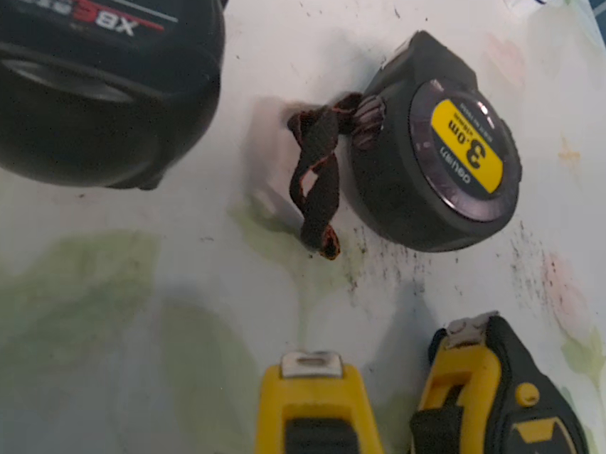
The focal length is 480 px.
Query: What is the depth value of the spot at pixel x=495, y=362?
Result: From the viewpoint of this photo, the spot at pixel x=495, y=362 is 14.9 centimetres away.
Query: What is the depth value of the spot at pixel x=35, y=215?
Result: From the viewpoint of this photo, the spot at pixel x=35, y=215 is 11.7 centimetres away.
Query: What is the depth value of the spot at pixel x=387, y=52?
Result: From the viewpoint of this photo, the spot at pixel x=387, y=52 is 21.9 centimetres away.
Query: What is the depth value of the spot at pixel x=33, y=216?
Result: From the viewpoint of this photo, the spot at pixel x=33, y=216 is 11.6 centimetres away.
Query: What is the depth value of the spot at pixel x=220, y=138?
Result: From the viewpoint of this photo, the spot at pixel x=220, y=138 is 15.4 centimetres away.
